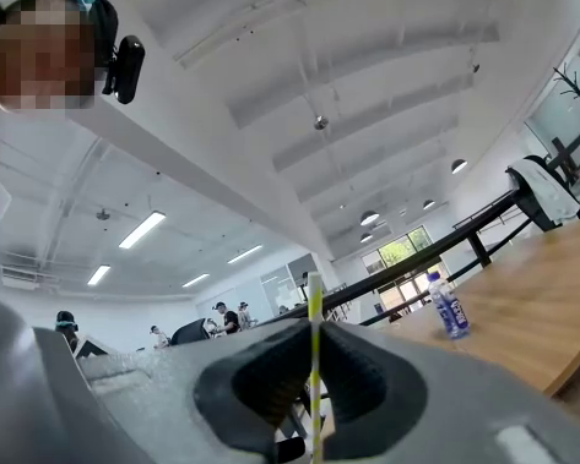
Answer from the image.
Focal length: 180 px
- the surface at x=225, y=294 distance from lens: 242.4 in
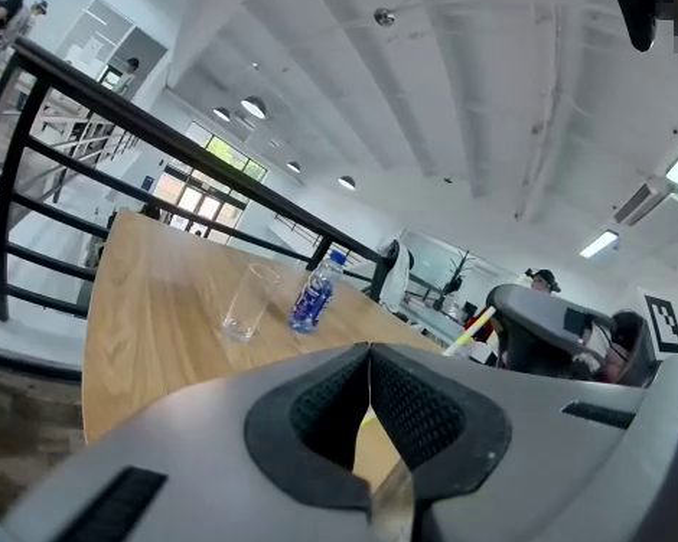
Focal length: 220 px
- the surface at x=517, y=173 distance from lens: 122.7 in
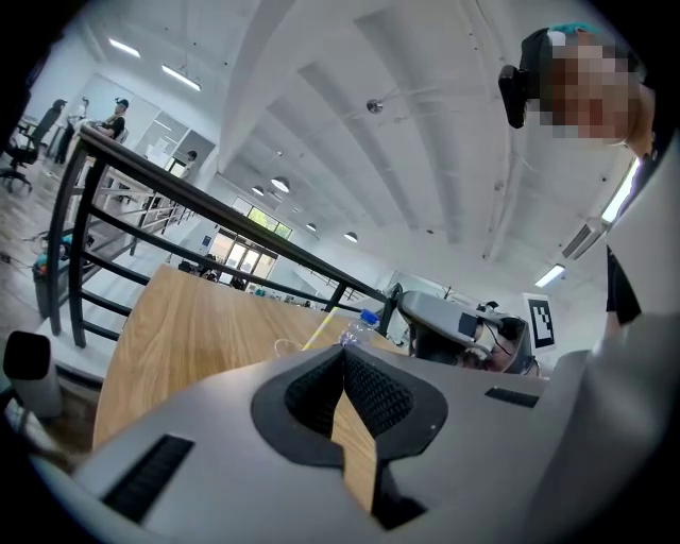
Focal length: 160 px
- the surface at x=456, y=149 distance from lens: 80.1 in
